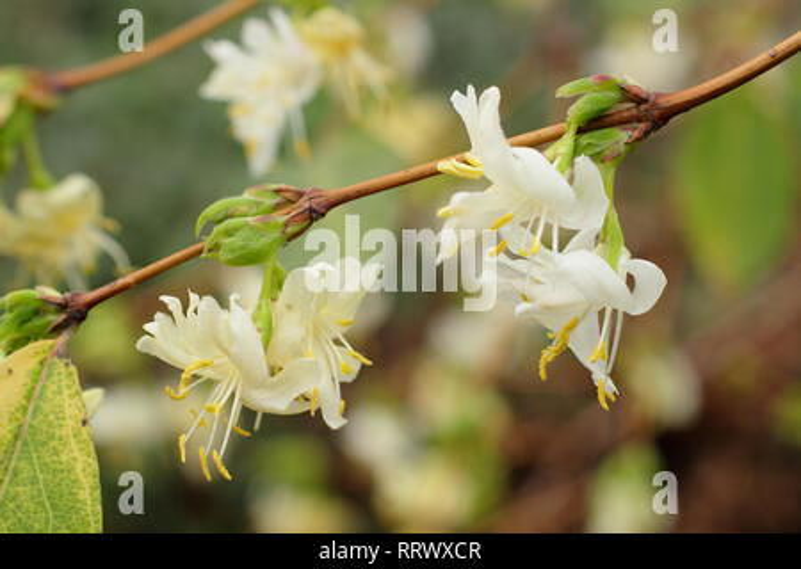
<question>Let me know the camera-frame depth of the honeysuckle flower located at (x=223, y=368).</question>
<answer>18cm.</answer>
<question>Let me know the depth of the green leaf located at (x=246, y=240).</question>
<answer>17cm.</answer>
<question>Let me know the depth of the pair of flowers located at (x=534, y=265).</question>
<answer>17cm.</answer>
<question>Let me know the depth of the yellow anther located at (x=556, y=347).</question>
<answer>17cm.</answer>
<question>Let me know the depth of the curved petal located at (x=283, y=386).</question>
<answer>17cm.</answer>
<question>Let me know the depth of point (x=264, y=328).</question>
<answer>17cm.</answer>
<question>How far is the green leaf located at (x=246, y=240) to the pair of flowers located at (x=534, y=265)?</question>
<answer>3cm.</answer>
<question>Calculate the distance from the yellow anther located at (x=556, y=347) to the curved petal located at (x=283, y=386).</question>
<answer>3cm.</answer>
